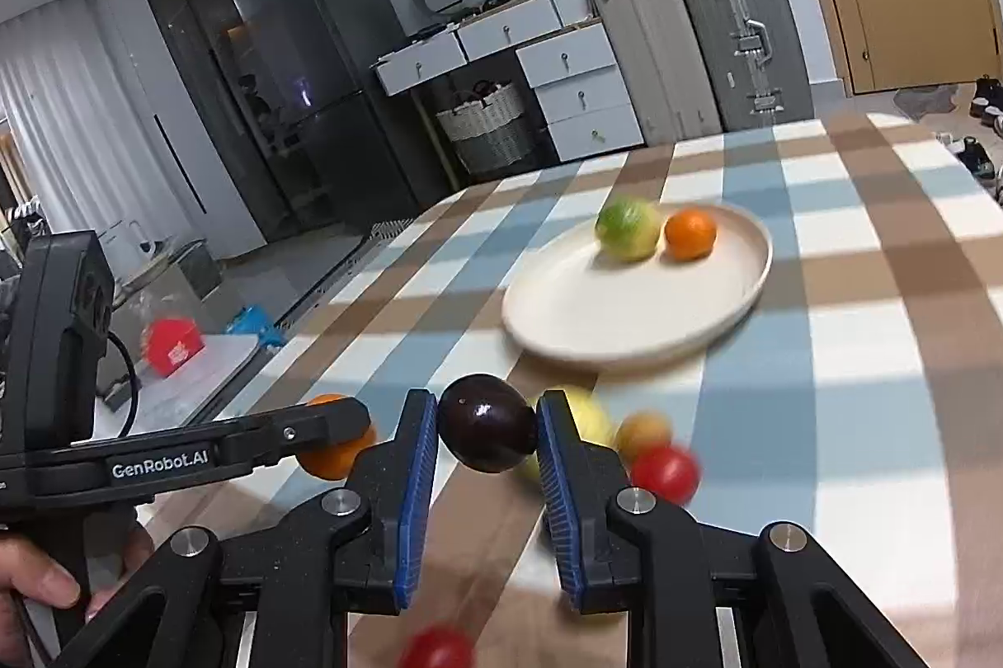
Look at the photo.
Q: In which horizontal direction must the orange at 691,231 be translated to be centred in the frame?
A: left
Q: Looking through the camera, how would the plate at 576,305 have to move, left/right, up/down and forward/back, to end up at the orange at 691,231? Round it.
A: right 3 in, up 2 in, back 1 in
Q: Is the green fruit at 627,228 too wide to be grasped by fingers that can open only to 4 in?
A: no
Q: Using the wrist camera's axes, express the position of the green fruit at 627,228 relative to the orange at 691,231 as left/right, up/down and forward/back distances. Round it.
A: left 2 in, up 0 in, forward 1 in
